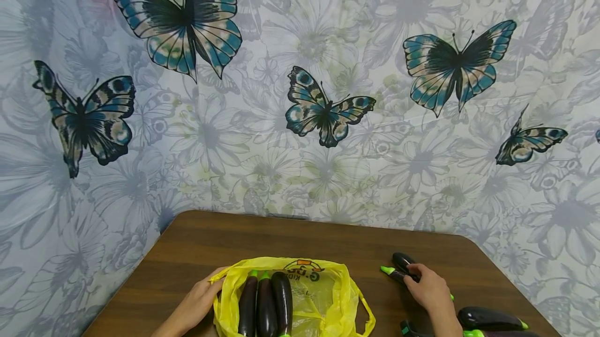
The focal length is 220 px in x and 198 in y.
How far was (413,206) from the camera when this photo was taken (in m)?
0.713

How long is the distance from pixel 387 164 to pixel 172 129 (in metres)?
0.604

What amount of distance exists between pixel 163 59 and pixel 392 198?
2.393 ft

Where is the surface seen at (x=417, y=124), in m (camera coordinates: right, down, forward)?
(0.299, -0.126, 0.557)

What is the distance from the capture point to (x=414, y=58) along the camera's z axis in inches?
19.09

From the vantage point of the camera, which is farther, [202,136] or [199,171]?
[199,171]

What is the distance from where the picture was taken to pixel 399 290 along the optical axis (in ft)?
1.771

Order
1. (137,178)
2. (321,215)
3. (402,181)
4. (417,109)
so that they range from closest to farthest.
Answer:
(137,178) → (417,109) → (402,181) → (321,215)

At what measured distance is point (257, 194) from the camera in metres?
0.693

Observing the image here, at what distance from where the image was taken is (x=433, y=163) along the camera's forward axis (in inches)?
25.07

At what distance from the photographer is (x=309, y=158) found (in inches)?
25.07

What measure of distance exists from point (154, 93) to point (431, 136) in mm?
700

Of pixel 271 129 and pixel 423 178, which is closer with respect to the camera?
pixel 271 129

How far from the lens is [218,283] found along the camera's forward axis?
42.6cm

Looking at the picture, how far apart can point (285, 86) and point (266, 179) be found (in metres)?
0.291

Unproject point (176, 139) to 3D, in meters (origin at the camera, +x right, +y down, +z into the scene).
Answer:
(-0.343, -0.090, 0.595)

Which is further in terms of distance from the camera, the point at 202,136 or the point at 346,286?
the point at 202,136

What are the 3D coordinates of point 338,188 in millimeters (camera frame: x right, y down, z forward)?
(119, 71, 692)

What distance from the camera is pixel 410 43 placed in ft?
1.570

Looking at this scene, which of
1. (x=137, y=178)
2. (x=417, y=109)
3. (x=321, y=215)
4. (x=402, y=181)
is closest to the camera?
(x=137, y=178)

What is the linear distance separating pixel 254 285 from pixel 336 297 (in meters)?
0.187

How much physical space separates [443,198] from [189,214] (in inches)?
32.68

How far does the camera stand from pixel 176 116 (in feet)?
1.839
